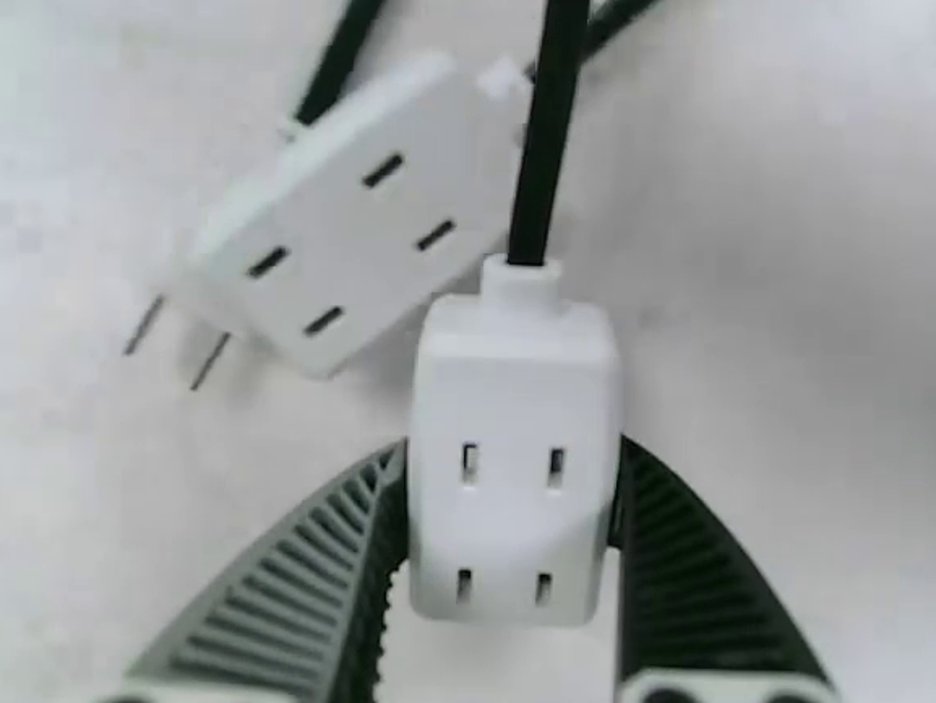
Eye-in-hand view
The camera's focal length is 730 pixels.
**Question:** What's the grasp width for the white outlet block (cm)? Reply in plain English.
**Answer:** Maybe 3 centimeters.

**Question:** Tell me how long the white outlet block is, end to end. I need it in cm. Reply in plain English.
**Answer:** It measures roughly 5 centimeters.

